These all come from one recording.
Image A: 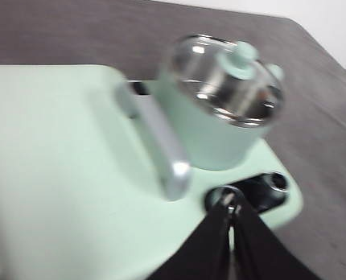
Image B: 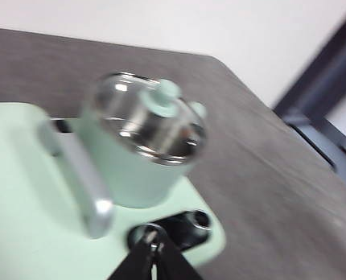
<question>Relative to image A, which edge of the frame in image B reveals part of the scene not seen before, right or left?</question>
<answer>Right.</answer>
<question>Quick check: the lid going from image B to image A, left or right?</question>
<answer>Right.</answer>
